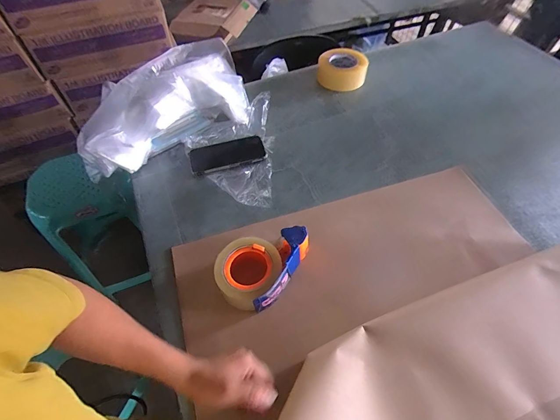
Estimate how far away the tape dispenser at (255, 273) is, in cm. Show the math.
Opposite edges: (215, 259), (303, 259)
Real size ≈ 14.7 cm
Size in the image = 303 - 215 = 88 px
Focal length ≈ 310 px
Distance = focal length · real size / size in the image = 310 · 14.7 / 88 = 51.8 cm
